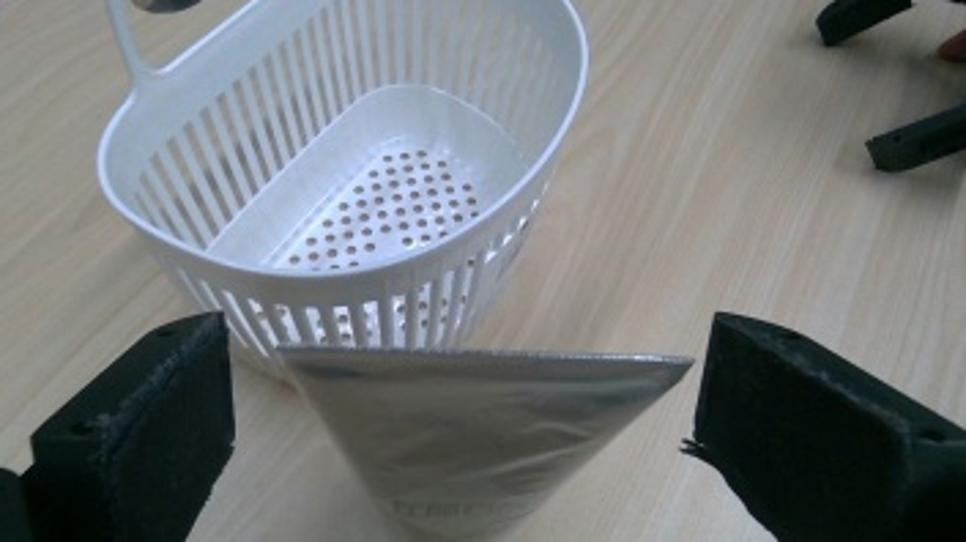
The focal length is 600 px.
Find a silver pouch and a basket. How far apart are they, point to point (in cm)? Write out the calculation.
Silver pouch: pixel (466, 428), depth: about 10.0 cm
Basket: pixel (327, 157), depth: about 27.1 cm
Offset across the image: about 10.0 cm
Depth offset = 27.1 - 10.0 = 17.1 cm
Distance = sqrt(offset across the image^2 + depth offset^2) = sqrt(10.0^2 + 17.1^2) = 19.8 cm
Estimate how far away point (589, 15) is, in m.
0.35
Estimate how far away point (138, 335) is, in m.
0.25
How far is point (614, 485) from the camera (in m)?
0.22
